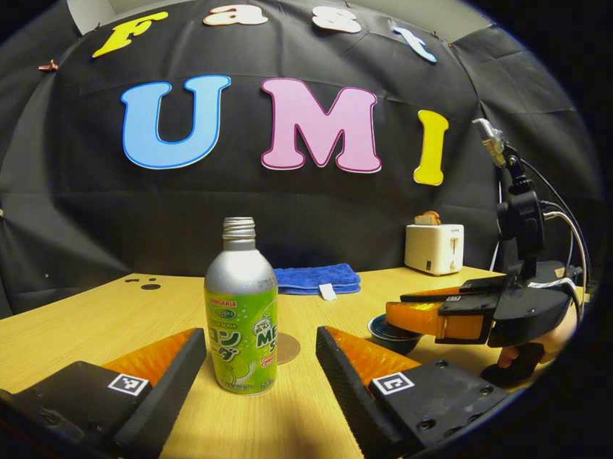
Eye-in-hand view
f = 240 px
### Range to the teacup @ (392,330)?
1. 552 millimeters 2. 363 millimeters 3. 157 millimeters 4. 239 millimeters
4.

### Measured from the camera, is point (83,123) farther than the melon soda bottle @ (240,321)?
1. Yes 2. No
1.

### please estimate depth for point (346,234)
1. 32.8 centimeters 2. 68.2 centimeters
2.

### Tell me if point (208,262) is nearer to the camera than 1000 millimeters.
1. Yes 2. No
1.

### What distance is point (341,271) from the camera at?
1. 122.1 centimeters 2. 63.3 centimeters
2.

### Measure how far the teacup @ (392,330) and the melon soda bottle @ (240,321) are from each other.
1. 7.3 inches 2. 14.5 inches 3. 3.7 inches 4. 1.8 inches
1.

